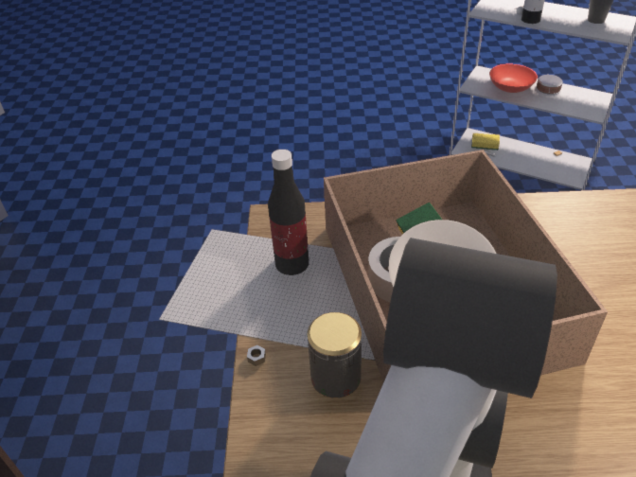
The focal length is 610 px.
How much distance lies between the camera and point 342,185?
108.3 cm

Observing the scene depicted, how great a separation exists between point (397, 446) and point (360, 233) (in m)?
0.698

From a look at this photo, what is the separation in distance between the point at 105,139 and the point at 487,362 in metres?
2.396

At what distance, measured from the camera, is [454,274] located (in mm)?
426

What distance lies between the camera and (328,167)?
2341mm

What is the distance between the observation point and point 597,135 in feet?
7.964

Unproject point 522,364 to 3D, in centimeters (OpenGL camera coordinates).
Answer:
(13.7, -8.5, -40.8)

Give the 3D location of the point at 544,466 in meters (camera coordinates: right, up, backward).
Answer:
(0.296, -0.297, -0.794)

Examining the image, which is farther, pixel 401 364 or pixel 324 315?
pixel 324 315

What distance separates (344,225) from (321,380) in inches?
9.88

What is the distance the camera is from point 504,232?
42.35 inches

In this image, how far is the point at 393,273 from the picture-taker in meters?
0.934

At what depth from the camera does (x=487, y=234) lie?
1.118 meters

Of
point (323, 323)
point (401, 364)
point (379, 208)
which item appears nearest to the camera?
point (401, 364)

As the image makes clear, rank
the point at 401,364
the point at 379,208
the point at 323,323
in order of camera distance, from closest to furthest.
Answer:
the point at 401,364 < the point at 323,323 < the point at 379,208

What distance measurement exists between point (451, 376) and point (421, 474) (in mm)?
82

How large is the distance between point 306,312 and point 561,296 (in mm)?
399

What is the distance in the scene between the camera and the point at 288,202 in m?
0.963

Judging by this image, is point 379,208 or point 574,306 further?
point 379,208

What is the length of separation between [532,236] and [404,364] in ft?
1.998

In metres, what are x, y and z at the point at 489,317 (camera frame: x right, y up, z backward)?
(0.115, -0.053, -0.410)

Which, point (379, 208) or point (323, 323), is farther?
point (379, 208)

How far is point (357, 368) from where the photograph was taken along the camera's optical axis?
2.810 feet
